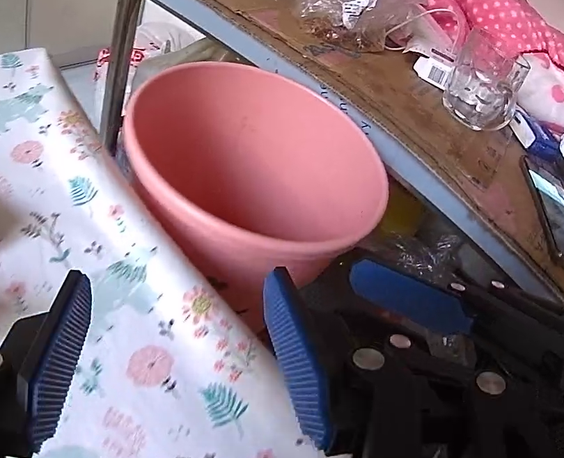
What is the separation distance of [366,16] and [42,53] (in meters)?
0.328

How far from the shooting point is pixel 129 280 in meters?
0.224

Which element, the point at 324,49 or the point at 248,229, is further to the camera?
the point at 248,229

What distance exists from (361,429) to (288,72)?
0.420m

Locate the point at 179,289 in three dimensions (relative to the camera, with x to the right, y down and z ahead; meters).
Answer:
(-0.053, 0.033, 0.224)

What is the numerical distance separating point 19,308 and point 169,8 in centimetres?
46.1

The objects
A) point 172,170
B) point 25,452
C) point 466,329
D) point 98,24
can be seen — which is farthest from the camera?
point 98,24

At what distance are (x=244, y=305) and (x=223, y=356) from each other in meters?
0.136

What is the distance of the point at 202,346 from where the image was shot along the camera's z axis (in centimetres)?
21.1

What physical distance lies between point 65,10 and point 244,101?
0.822m

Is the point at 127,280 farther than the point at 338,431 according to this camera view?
Yes

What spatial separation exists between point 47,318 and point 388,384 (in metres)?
0.076

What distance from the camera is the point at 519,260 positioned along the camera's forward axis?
1.160ft

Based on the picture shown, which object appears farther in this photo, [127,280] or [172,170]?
[172,170]

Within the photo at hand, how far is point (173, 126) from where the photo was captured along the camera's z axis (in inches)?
15.20

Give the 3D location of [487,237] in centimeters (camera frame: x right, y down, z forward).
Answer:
(19.6, 1.4, 37.4)

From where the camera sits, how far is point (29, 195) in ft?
0.756

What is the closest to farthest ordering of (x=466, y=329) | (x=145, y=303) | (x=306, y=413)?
(x=306, y=413) < (x=466, y=329) < (x=145, y=303)

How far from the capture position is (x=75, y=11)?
93.0 cm

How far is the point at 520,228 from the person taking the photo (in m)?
0.359

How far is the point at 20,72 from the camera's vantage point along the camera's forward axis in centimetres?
28.5

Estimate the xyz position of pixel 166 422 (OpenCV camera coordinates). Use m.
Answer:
(-0.049, 0.093, 0.183)

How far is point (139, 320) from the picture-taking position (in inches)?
8.34
